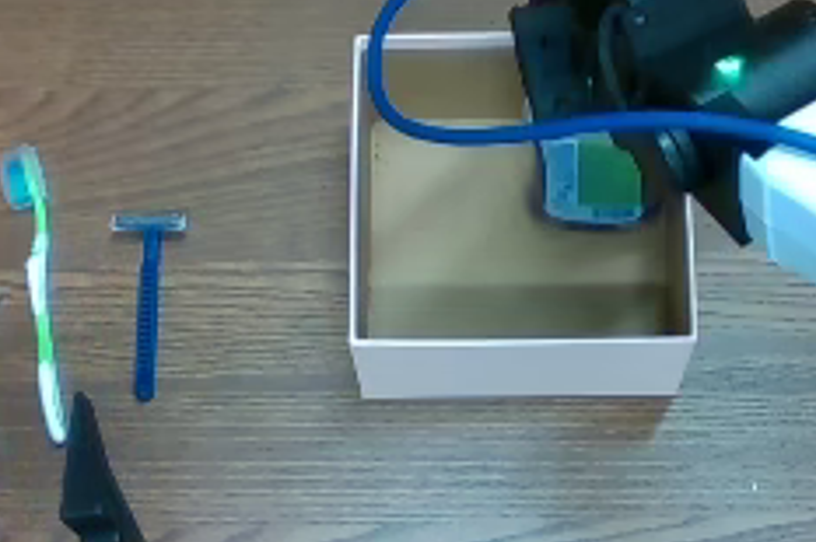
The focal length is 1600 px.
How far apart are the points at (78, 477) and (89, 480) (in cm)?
0.6
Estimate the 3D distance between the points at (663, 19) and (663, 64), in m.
0.02
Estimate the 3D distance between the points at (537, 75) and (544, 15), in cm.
2.8
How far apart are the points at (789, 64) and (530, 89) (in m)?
0.20
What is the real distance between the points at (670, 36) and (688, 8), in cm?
1.3
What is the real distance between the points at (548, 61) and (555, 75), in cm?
0.8
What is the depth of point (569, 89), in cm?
75.8
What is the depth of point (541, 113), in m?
0.76
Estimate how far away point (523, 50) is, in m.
0.75
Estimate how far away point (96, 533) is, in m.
0.71
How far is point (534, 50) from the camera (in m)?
0.75
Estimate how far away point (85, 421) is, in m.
0.74
